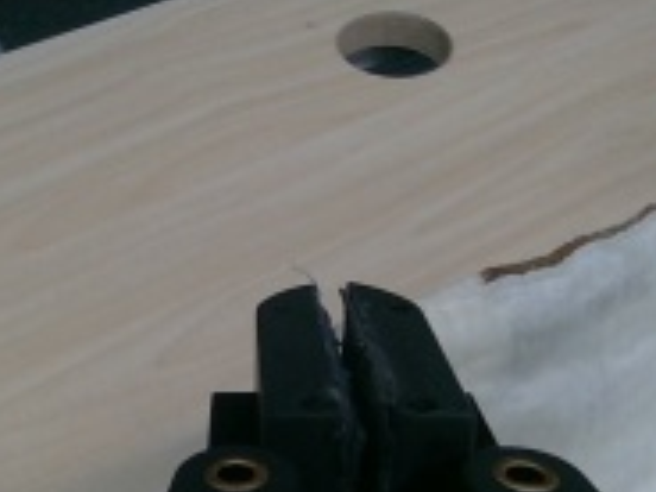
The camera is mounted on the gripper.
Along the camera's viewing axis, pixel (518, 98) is 12.7 inches out.
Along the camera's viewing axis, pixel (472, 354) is 5.2 inches out.
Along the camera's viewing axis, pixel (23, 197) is 10.8 inches out.
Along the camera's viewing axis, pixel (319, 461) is 3.1 inches out.
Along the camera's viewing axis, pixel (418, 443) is 3.0 inches out.
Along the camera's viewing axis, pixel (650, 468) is 7.8 inches out.
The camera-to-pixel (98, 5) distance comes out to 62.0 inches.
